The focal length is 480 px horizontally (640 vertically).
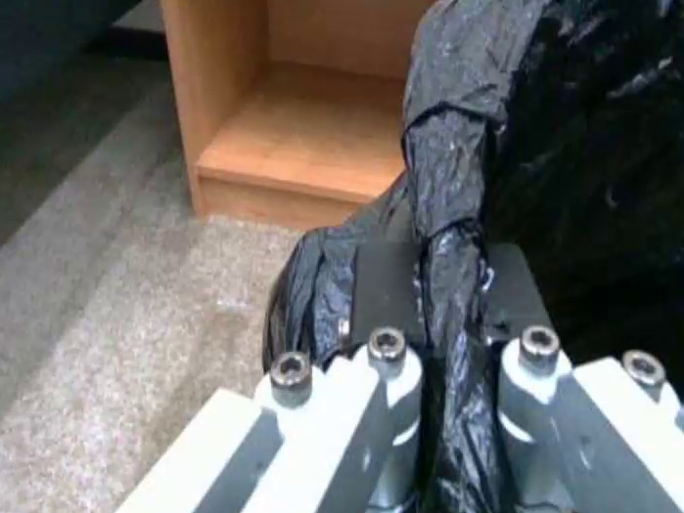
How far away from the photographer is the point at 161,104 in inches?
36.86

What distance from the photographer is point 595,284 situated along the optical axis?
7.44 inches

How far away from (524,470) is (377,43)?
82.8 centimetres

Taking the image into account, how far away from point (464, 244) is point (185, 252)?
62.4 centimetres

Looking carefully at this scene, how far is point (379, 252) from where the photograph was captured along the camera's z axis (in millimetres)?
117

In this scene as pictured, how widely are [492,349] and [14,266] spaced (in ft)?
2.41

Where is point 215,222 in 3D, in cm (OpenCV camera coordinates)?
(-18.1, -3.8, 71.3)

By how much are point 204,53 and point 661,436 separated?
684 mm

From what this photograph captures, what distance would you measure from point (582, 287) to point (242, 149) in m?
0.58

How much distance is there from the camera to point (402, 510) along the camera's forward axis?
98mm

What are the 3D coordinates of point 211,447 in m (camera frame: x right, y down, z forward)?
(-0.020, 0.022, 0.077)

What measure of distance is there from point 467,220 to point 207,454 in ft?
0.20

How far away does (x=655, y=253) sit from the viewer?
18.0cm

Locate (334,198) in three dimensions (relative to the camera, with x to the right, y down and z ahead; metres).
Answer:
(-0.009, -0.060, 0.659)

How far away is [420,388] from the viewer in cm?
9.1

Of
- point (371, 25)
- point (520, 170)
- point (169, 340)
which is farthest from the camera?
point (371, 25)

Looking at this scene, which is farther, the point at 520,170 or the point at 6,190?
the point at 6,190

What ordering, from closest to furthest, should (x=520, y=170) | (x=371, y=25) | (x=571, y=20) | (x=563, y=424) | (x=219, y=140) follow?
(x=563, y=424) < (x=571, y=20) < (x=520, y=170) < (x=219, y=140) < (x=371, y=25)

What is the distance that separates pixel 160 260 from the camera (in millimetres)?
666

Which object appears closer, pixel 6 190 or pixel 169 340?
pixel 169 340

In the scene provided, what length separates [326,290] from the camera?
0.444 feet

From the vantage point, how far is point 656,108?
0.16 meters

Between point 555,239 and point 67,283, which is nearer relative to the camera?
point 555,239
